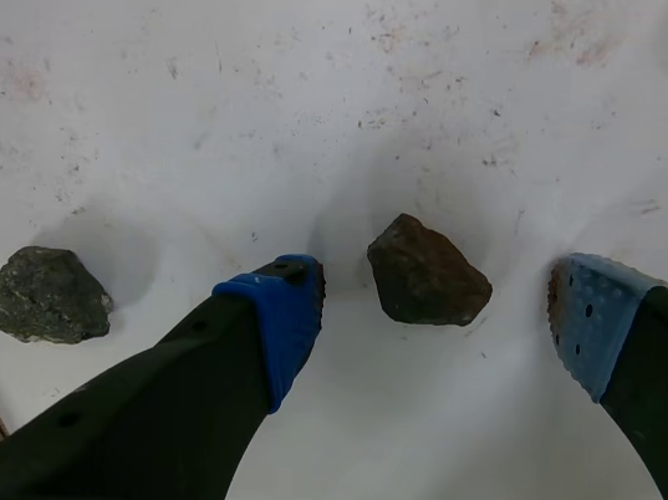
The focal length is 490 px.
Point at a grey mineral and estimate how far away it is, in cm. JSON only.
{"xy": [47, 296], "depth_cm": 10.4}
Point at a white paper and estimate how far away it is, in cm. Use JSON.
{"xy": [368, 71], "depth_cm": 9.9}
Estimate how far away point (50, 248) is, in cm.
11.7
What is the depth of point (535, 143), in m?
0.104
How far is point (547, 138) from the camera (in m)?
0.104
